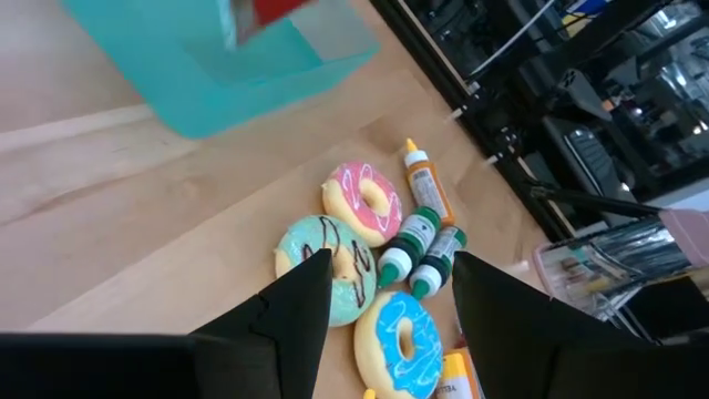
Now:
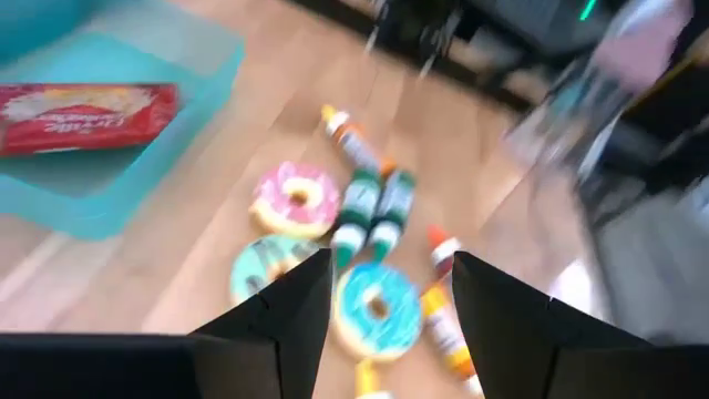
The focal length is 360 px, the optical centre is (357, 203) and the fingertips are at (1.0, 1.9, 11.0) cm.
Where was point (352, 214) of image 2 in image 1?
[408, 242]
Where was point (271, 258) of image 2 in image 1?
[332, 239]
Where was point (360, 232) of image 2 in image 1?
[409, 262]
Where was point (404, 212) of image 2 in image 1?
[450, 266]
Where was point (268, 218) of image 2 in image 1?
[337, 202]
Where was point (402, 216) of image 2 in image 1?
[449, 268]
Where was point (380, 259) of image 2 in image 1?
[419, 298]
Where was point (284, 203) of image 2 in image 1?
[356, 197]
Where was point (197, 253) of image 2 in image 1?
[259, 197]
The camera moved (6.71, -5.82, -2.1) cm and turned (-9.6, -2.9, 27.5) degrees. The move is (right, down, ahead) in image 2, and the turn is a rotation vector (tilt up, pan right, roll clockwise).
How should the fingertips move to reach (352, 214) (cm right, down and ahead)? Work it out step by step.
Same point in image 1: (408, 242)
Lens distortion: small
With the camera's turn undone = (408, 242) rotated by (9.6, 2.9, -27.5) degrees = (424, 151)
Parallax in x = 424 − 352 = 72 px
Pixels from centre = 424 − 357 = 67 px
Depth = (focal length × move right − pixels from centre × move ahead) / parallax = (360 × 6.71 − 67 × (-2.1)) / 72 = (2415.6 − (-140.7)) / 72 = 2556.3 / 72 = 35.5 cm
Right of the camera = (x − centre x) × depth / focal length = (352 − 357) × 35.5 / 360 = -0.5 cm
Down from the camera = (y − centre y) × depth / focal length = (214 − 203) × 35.5 / 360 = 1.1 cm
From the fingertips = (right, down, depth) − fingertips = (-0.5, 1.1, 35.5) − (1.0, 1.9, 11.0) = (-1.5, -0.8, 24.5) cm
Would the fingertips close on that exact spot? no
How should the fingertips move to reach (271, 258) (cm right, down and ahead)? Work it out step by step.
Same point in image 1: (332, 239)
Lens distortion: small
With the camera's turn undone = (332, 239) rotated by (9.6, 2.9, -27.5) degrees = (355, 184)
Parallax in x = 355 − 271 = 84 px
Pixels from centre = 355 − 357 = -2 px
Depth = (focal length × move right − pixels from centre × move ahead) / parallax = (360 × 6.71 − (-2) × (-2.1)) / 84 = (2415.6 − 4.2) / 84 = 2411.4 / 84 = 28.7 cm
Right of the camera = (x − centre x) × depth / focal length = (271 − 357) × 28.7 / 360 = -6.9 cm
Down from the camera = (y − centre y) × depth / focal length = (258 − 203) × 28.7 / 360 = 4.4 cm
From the fingertips = (right, down, depth) − fingertips = (-6.9, 4.4, 28.7) − (1.0, 1.9, 11.0) = (-7.9, 2.5, 17.7) cm
Would the fingertips close on that exact spot? no
